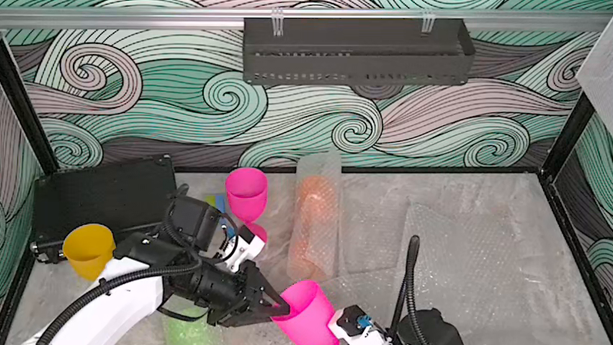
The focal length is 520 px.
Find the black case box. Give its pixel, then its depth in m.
(137, 195), 1.204 m
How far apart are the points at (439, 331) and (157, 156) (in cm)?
78.1
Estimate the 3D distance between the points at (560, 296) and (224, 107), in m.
0.790
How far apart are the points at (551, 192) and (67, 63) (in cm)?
113.3
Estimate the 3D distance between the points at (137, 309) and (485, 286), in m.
0.727
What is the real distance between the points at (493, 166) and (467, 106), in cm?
21.2
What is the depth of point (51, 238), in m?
1.027
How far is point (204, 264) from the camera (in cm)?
70.5
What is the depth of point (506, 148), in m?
1.242
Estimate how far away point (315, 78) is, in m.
1.052
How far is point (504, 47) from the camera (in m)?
1.040
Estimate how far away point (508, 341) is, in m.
0.944
